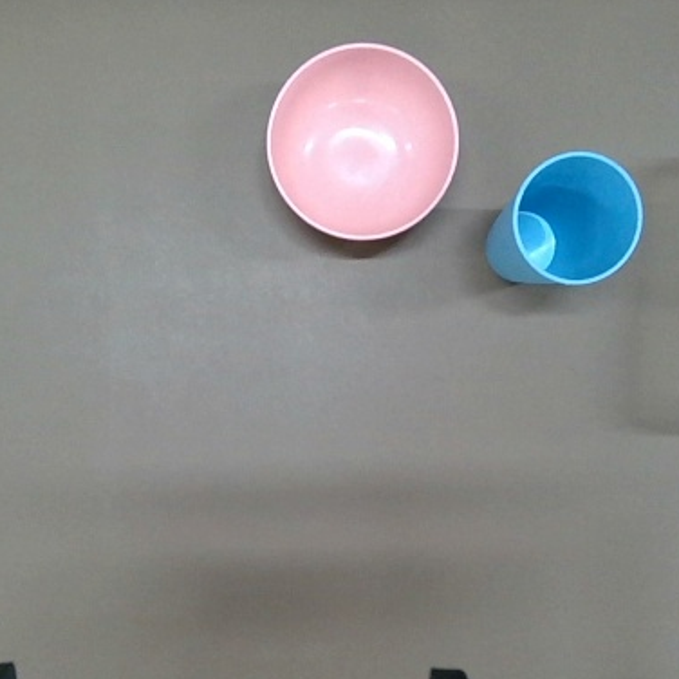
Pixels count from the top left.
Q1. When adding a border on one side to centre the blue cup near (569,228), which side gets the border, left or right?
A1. right

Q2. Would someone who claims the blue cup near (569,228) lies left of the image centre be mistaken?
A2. yes

